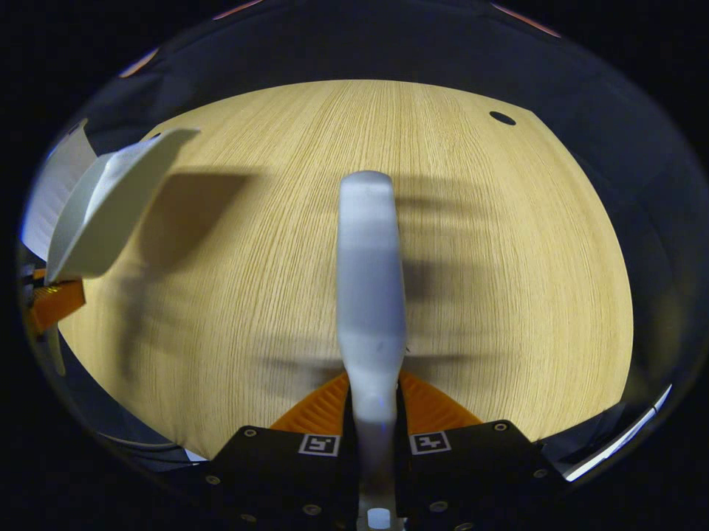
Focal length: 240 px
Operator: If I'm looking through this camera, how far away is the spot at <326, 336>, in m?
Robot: 0.176m
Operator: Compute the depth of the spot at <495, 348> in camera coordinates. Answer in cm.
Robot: 16.3cm
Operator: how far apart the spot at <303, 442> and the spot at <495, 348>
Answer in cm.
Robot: 17.1cm
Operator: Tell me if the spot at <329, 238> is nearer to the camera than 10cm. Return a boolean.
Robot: false
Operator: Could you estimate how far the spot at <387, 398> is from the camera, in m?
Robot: 0.091m
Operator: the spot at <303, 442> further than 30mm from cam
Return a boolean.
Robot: true
